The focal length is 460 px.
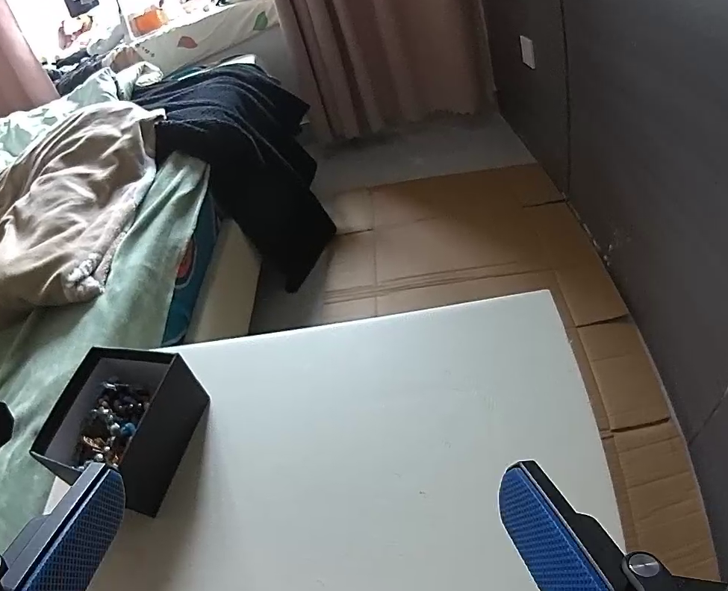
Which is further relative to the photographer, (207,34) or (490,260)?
(207,34)

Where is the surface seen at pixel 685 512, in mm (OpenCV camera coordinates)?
(543, 331, 558)

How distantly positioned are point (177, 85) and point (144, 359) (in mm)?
1153

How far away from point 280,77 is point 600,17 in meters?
1.174

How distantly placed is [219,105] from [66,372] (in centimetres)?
78.3

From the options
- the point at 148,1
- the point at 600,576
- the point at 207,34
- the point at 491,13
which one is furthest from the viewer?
the point at 148,1

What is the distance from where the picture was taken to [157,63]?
4.923ft

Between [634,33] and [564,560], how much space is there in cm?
84.4

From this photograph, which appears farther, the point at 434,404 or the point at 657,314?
the point at 657,314

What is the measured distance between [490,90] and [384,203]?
0.711m

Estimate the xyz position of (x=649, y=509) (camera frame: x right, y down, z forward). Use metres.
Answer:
(0.477, 0.327, 0.583)

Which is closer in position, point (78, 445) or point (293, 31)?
point (78, 445)

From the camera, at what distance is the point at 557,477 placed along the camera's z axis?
0.255 metres

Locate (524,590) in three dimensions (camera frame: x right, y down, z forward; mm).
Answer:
(97, 162, 210)

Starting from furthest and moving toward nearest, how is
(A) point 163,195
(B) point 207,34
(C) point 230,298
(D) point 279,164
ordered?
(B) point 207,34 > (D) point 279,164 > (C) point 230,298 > (A) point 163,195

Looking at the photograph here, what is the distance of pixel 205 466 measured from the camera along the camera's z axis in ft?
1.041

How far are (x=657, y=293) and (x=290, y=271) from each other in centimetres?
84.4

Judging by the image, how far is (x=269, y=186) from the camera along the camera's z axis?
1023 millimetres

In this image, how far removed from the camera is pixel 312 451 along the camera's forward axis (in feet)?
1.022

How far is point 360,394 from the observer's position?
340 millimetres

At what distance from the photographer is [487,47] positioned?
4.866ft

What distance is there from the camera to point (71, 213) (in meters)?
0.629

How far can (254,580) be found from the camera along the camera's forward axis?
0.806ft
